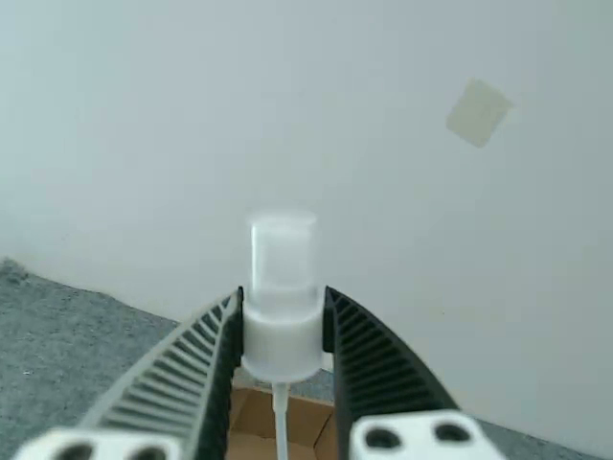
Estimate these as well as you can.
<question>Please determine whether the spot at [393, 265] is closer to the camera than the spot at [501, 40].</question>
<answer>no</answer>
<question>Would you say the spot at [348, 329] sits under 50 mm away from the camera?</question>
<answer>no</answer>
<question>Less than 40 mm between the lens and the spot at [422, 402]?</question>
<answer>no</answer>
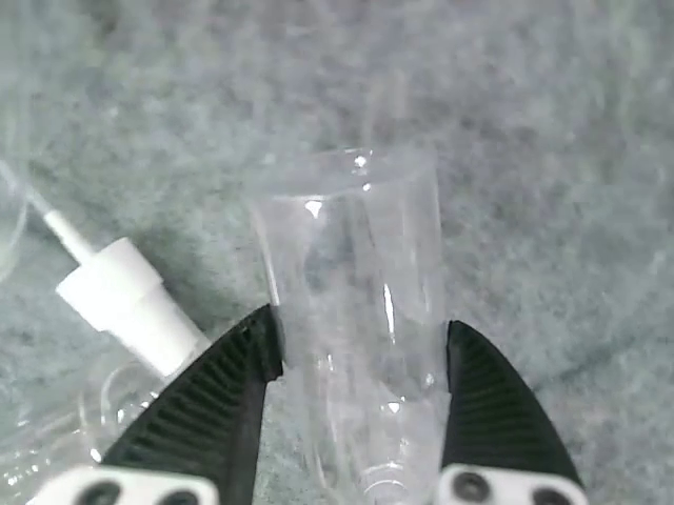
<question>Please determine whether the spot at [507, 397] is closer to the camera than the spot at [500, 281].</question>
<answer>yes</answer>
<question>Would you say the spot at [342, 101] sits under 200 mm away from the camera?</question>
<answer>yes</answer>
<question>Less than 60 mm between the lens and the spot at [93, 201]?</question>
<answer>no</answer>
